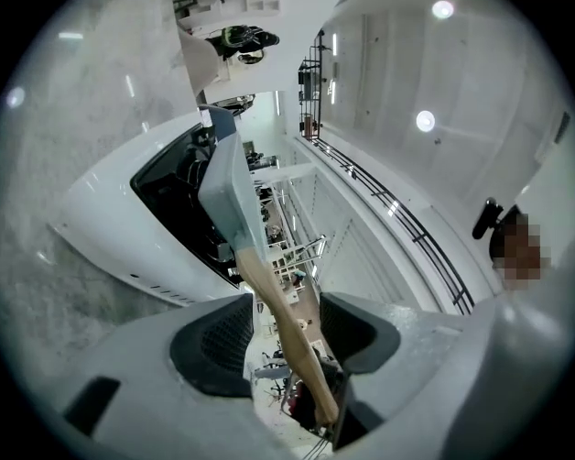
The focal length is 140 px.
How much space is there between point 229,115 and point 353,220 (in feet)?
8.068

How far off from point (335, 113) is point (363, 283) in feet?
22.728

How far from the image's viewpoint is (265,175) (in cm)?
308.4

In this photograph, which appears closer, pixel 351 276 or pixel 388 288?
pixel 388 288

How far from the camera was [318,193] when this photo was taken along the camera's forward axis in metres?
3.945

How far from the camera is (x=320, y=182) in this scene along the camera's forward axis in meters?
3.612

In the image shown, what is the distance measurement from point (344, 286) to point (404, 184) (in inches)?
137.06

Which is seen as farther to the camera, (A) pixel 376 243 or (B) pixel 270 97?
(B) pixel 270 97

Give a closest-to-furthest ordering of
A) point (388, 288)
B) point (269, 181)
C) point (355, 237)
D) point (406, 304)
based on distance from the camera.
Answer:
1. point (406, 304)
2. point (388, 288)
3. point (355, 237)
4. point (269, 181)

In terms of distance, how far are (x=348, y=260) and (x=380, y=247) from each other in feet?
5.021

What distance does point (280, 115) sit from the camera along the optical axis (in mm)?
4288

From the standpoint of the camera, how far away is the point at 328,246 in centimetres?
404.1

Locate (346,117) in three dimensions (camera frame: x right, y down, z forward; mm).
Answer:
(2528, -4788, 4628)

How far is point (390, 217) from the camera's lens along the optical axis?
6.359ft

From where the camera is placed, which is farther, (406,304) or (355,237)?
(355,237)

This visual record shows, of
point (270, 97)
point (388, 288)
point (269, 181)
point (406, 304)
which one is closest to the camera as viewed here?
point (406, 304)

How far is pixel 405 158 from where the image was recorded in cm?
310.1

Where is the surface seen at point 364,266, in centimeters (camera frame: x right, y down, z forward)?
(162.1, 76.9, 264.3)

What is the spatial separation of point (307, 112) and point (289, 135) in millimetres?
1125

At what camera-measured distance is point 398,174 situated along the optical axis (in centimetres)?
341.9

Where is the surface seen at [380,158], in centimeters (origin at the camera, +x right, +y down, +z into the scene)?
(316.3, -243.0, 384.0)

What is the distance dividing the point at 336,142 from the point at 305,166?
10.516 ft

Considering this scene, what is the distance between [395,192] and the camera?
3.136m
